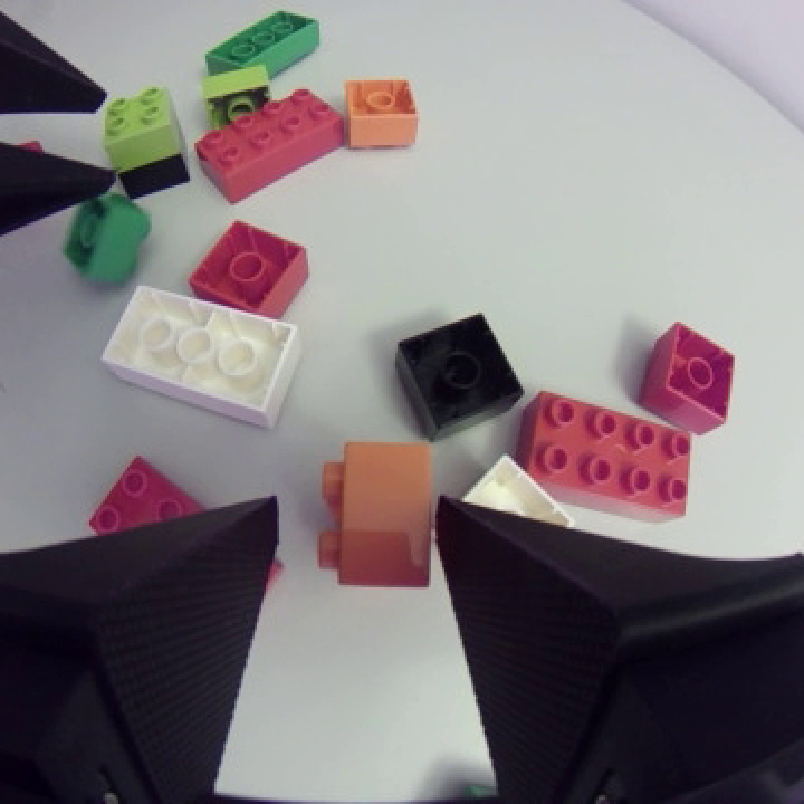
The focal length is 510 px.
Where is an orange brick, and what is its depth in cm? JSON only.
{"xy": [376, 483], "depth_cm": 13.2}
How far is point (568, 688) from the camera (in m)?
0.064
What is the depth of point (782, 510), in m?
0.163
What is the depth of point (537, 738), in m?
0.072
